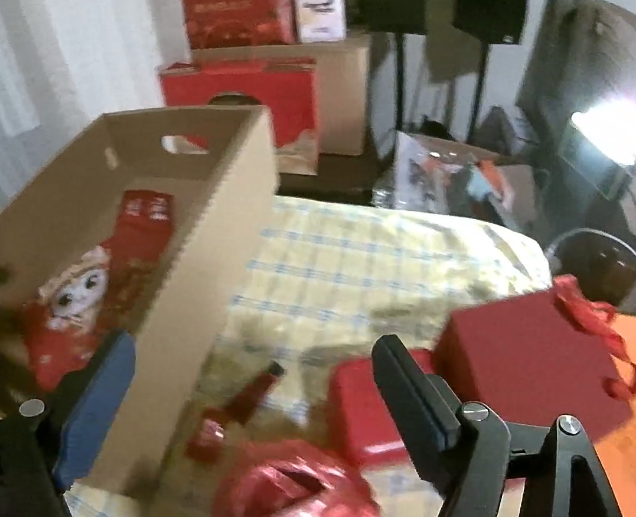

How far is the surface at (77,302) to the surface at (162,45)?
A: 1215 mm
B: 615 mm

B

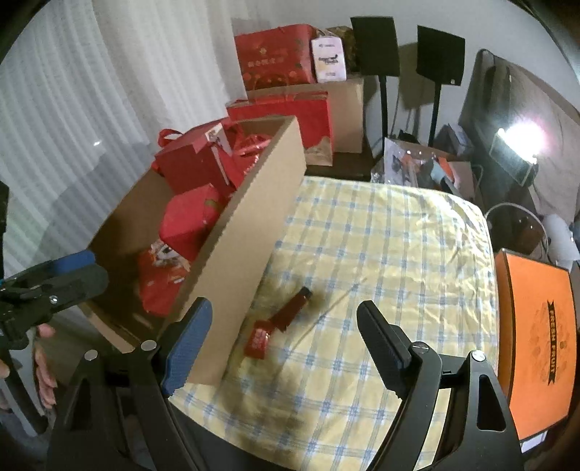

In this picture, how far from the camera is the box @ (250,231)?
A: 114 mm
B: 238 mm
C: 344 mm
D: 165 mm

B

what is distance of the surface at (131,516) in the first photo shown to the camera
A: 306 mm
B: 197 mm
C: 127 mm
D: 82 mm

B

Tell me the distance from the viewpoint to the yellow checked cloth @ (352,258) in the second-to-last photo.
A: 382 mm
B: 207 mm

A

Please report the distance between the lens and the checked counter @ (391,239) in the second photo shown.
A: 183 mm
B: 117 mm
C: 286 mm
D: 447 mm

C

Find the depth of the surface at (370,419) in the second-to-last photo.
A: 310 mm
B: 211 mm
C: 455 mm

B

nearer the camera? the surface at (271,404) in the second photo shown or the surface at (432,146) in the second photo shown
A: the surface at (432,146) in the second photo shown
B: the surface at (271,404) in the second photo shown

B

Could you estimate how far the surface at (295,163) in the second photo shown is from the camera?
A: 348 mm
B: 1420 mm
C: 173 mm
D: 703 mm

A

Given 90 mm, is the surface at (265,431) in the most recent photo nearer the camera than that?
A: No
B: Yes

A

